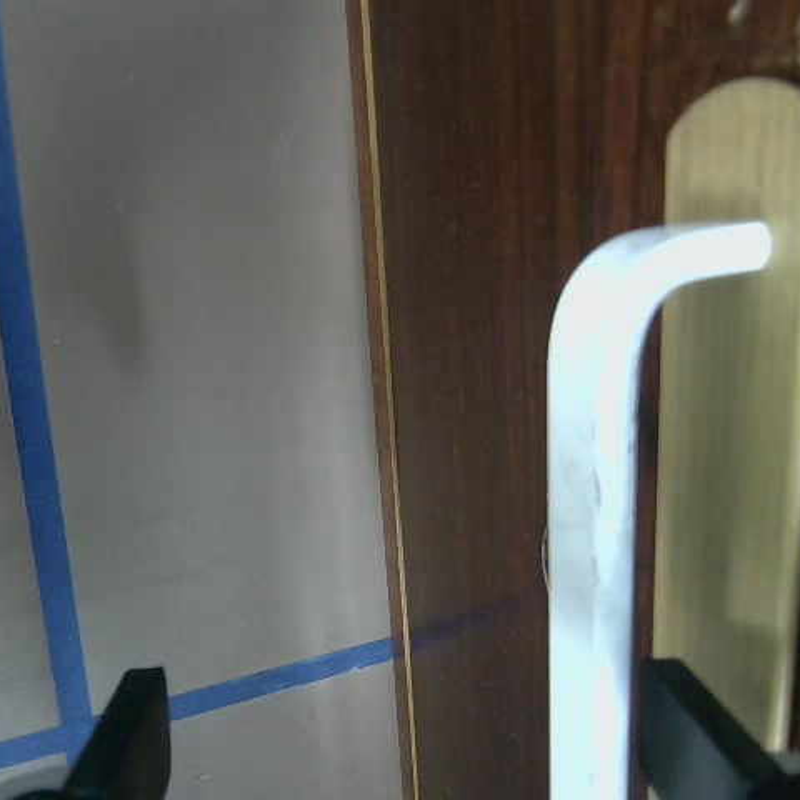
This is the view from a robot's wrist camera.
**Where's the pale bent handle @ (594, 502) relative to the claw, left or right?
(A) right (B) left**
A

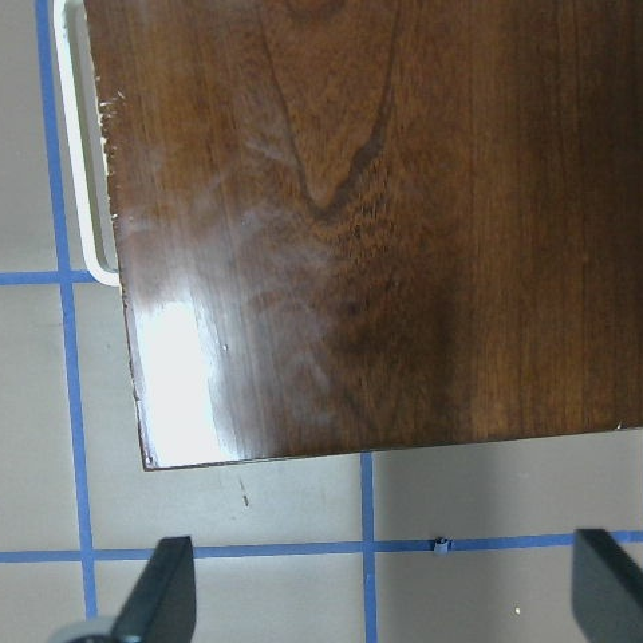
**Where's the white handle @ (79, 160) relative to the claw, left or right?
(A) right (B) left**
B

